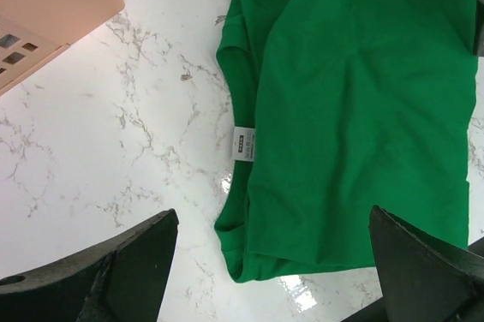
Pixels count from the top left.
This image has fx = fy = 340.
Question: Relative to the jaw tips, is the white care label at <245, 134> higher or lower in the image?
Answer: Higher.

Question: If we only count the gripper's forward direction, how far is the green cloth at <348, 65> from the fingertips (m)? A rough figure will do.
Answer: ~0.18 metres.

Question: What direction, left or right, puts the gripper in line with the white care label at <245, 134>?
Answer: Left.

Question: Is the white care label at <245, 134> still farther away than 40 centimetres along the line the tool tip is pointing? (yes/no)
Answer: No.

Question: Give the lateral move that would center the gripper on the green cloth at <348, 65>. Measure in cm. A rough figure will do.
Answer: 7 centimetres right.

